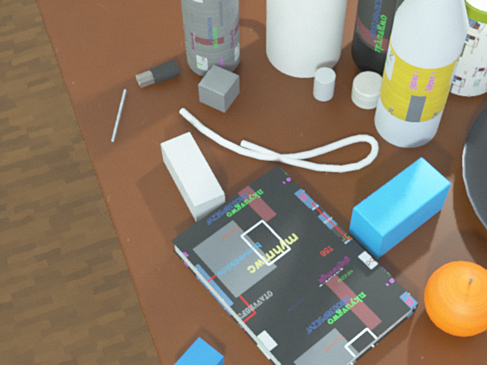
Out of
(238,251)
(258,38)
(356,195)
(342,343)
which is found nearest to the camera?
(342,343)

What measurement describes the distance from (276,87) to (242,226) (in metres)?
0.172

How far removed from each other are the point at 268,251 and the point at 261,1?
12.19 inches

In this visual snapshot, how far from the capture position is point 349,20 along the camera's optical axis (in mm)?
870

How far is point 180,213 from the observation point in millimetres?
749

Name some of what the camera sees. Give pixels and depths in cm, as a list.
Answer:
- block [192,176]: 73.6 cm

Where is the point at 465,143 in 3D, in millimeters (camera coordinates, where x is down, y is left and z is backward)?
(-36, -202, -758)

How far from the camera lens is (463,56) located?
765 mm

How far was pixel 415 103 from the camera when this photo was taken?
0.727 metres

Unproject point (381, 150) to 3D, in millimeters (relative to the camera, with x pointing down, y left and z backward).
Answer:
(-30, -130, -782)

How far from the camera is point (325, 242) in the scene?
70.9cm

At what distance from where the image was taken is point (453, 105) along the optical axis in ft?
2.654

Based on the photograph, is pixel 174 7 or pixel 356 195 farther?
pixel 174 7

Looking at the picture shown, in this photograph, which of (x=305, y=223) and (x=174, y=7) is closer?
(x=305, y=223)

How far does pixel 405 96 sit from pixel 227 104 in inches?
6.89

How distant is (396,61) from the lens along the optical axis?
0.701 m

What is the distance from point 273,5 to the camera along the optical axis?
2.525ft

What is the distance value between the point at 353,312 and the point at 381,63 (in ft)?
0.852
